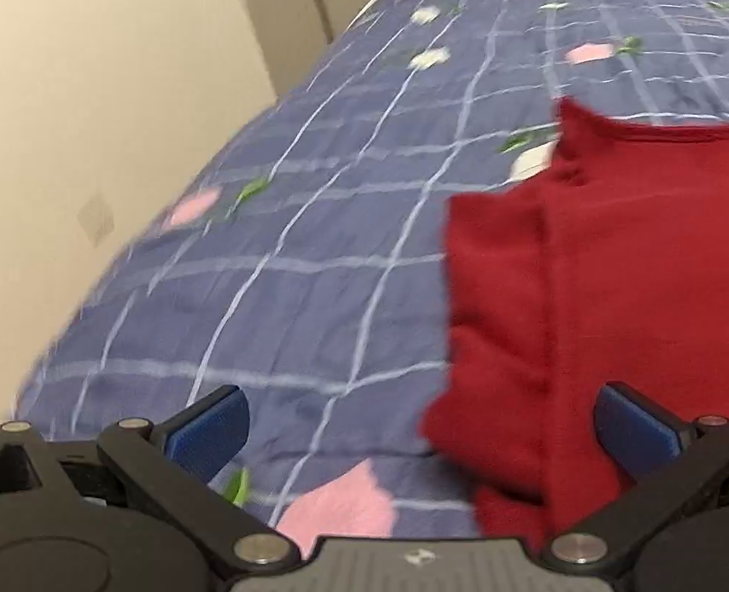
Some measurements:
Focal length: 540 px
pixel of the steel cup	Steel cup not visible
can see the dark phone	N
more distant: the spot at (527,411) or the spot at (140,253)	The spot at (140,253)
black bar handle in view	N
the bed at (344,230) distance from the spot at (387,222)	2 cm
